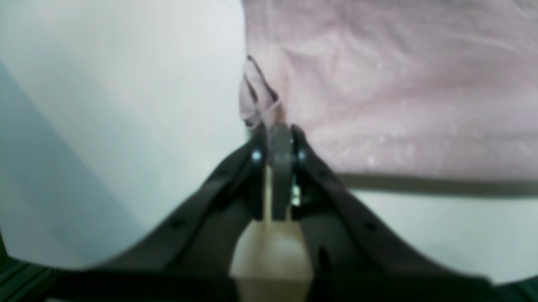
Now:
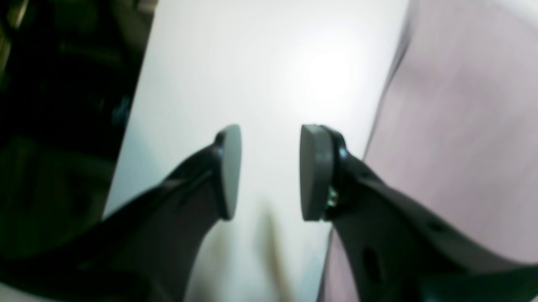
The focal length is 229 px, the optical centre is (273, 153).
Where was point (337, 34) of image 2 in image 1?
out of view
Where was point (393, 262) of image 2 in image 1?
on the gripper
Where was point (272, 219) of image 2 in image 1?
[171, 72]
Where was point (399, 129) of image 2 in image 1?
out of view
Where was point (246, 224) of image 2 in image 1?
[138, 89]
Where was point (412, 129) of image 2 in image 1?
out of view
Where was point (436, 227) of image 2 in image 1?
on the gripper
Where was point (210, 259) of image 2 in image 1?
[109, 150]
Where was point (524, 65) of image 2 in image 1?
out of view
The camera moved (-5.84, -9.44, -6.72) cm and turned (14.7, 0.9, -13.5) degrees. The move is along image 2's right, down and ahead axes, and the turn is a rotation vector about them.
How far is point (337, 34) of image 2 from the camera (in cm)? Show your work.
Same point in image 1: out of view, so can't triangulate
Estimated depth ≈ 23.8 cm
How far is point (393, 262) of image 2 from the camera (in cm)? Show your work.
Same point in image 1: it moves with the camera, so can't triangulate
Estimated depth ≈ 6.2 cm
